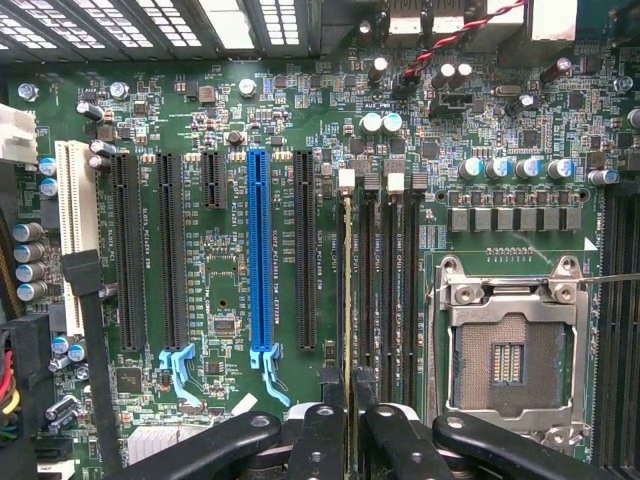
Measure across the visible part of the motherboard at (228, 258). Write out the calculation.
True span: about 27.0 cm
Edges: (21, 266), (602, 244)
Apparent span = sqrt((602 - 21)^2 + (266 - 244)^2) = 581 px
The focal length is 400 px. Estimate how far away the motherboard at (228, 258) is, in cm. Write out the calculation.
Depth = focal length * true span / apparent span = 400 * 27.0 / 581 = 18.6 cm
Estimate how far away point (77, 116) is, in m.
0.180
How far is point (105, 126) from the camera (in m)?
0.179
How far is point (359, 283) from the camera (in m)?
0.184
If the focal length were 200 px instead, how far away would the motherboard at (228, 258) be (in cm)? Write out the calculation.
Depth = focal length * true span / apparent span = 200 * 27.0 / 581 = 9.3 cm
